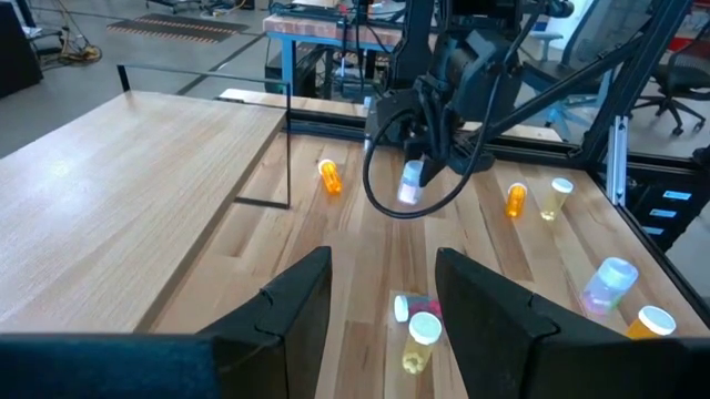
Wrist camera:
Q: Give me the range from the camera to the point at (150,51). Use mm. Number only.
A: 3562
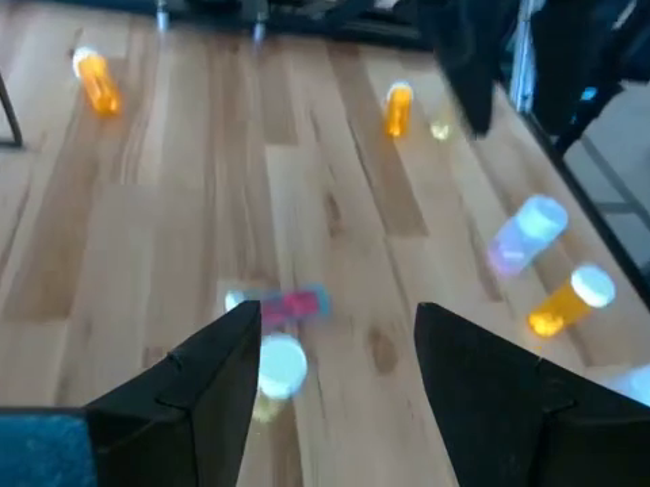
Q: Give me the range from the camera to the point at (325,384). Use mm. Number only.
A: 276
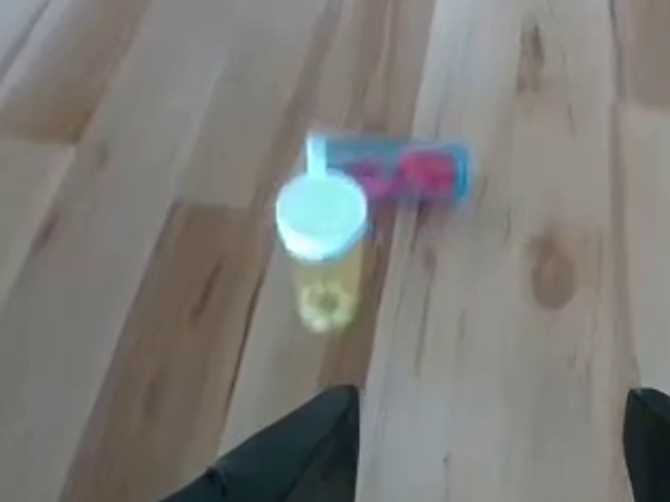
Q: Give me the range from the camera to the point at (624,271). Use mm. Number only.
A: 266
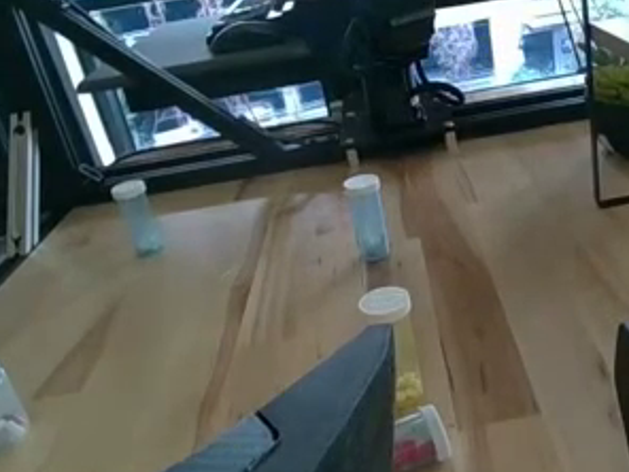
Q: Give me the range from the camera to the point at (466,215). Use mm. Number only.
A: 565
